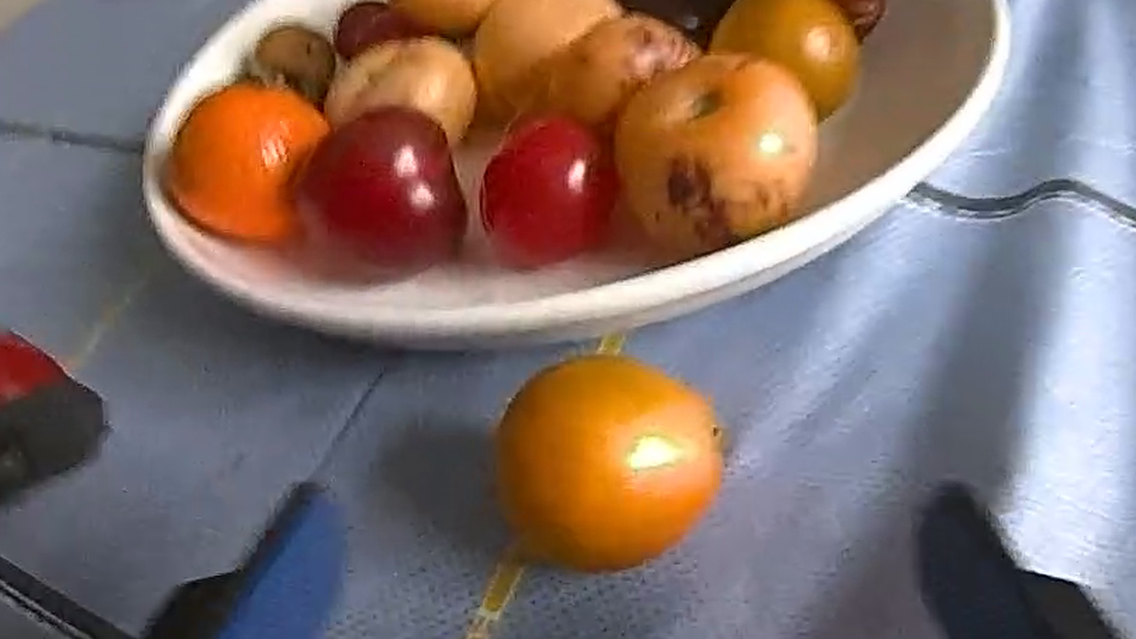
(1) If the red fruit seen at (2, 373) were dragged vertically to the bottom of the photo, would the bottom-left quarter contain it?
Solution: Yes.
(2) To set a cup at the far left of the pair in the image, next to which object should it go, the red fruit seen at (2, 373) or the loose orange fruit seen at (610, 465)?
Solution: The red fruit.
